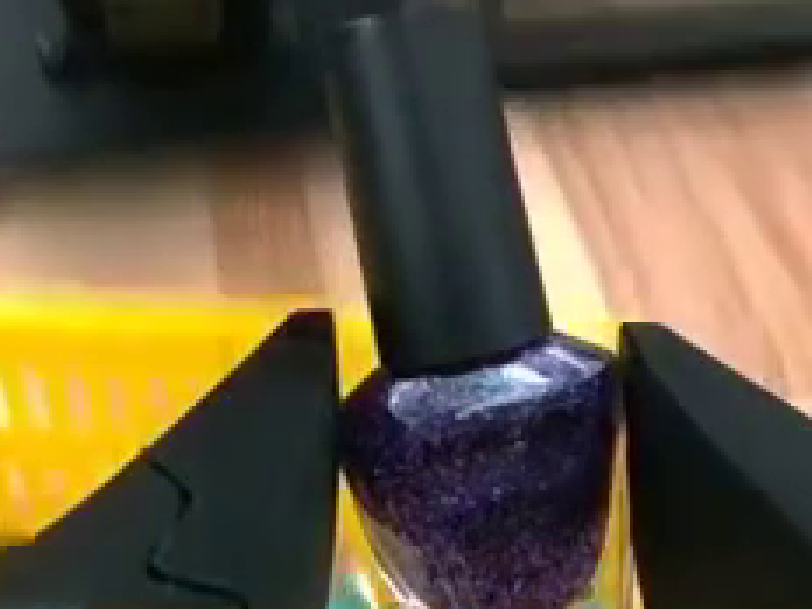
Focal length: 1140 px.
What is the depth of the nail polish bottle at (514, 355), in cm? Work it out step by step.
Physical size ≈ 1.9 cm
Edge pixels: (381, 363), (605, 351)
Size in the image = √((605 - 381)² + (363 - 351)²) = 224 px
Distance = focal length × physical size / size in the image = 1140 × 1.9 / 224 = 9.7 cm
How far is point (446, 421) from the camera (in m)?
0.09
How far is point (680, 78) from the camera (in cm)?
31.9
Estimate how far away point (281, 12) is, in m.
0.29
